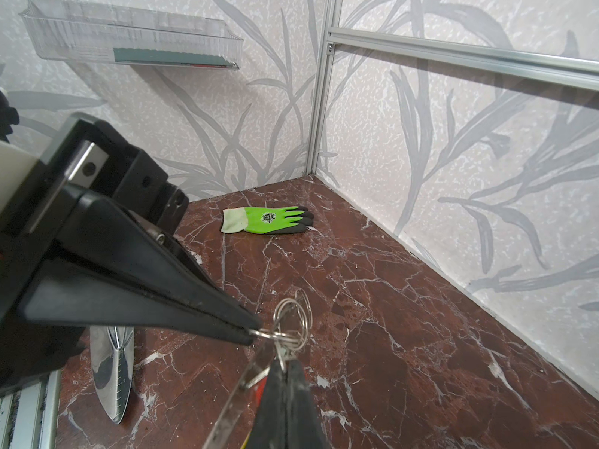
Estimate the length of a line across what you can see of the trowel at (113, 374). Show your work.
Actual span ≈ 5.4 cm
Edges: (93, 374), (131, 374)
Apparent span = 131 - 93 = 38 px
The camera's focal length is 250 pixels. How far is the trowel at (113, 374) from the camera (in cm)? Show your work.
Distance from the camera = focal length * actual span / apparent span = 250 * 5.4 / 38 = 35.5 cm
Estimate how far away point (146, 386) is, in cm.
36.5
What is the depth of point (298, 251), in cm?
59.8
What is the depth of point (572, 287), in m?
0.421
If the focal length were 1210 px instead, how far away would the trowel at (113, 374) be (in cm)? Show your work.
Distance from the camera = focal length * actual span / apparent span = 1210 * 5.4 / 38 = 171.9 cm
